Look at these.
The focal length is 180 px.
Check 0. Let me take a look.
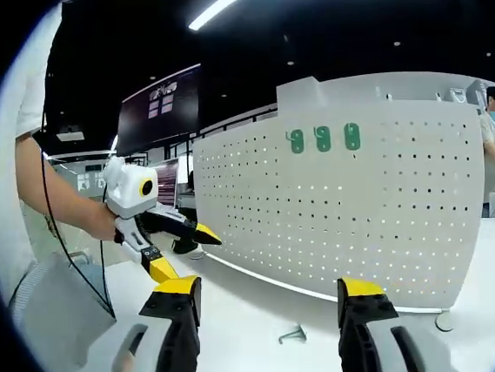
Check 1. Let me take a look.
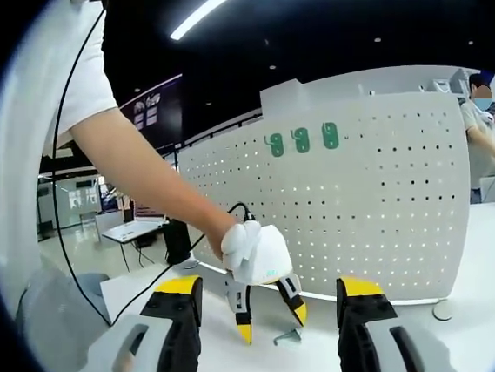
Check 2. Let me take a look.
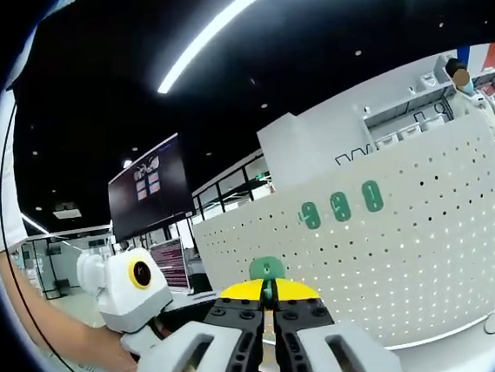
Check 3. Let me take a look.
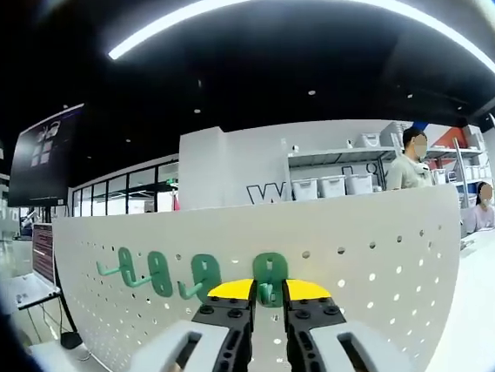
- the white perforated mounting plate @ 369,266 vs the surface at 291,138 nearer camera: the white perforated mounting plate @ 369,266
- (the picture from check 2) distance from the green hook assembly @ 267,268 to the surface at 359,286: 21.6 cm
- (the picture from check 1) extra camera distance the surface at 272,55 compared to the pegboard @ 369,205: 195.6 cm
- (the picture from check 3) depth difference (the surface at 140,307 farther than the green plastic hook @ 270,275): 2.3 cm
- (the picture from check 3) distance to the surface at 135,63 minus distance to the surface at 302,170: -98.7 cm
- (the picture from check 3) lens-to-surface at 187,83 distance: 205.5 cm
